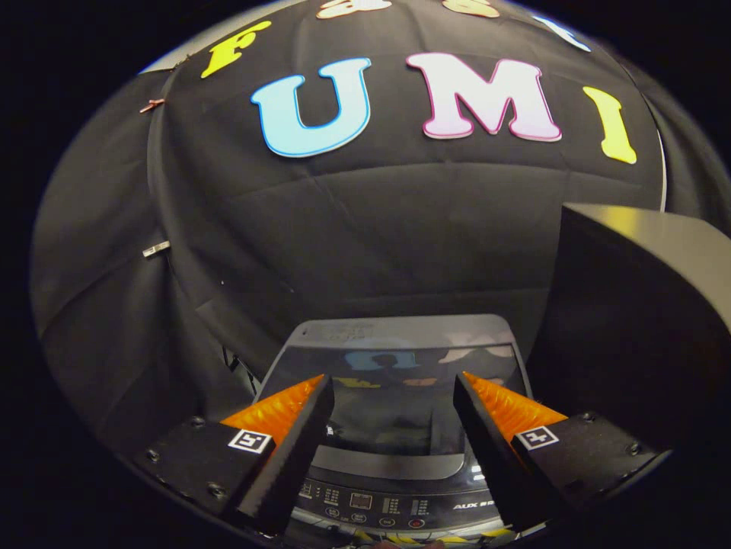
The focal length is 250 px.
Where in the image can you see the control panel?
[388, 508]

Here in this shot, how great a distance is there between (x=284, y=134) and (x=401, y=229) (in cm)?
33.6

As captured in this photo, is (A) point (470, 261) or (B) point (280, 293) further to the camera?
(B) point (280, 293)

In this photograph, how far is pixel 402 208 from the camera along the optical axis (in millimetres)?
447

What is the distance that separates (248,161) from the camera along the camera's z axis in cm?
45.6

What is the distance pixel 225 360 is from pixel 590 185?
48.68 inches

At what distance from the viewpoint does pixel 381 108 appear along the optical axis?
36.2 centimetres

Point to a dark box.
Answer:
[632, 320]

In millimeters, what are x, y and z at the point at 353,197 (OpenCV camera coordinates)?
(-25, -169, 456)

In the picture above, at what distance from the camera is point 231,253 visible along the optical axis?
577mm

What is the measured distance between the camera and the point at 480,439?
7.8 cm

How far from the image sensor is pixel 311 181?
457 mm

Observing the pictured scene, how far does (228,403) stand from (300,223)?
2.924 feet

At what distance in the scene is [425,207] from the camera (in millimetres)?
438

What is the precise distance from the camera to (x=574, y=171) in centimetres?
32.3

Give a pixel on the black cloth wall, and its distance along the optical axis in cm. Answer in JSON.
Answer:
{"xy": [388, 229], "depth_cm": 47.1}

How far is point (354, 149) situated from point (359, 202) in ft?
0.395

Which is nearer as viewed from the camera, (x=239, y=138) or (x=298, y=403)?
(x=298, y=403)

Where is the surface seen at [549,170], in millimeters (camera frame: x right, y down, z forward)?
(342, -238, 342)

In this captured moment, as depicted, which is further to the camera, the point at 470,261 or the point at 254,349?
the point at 254,349
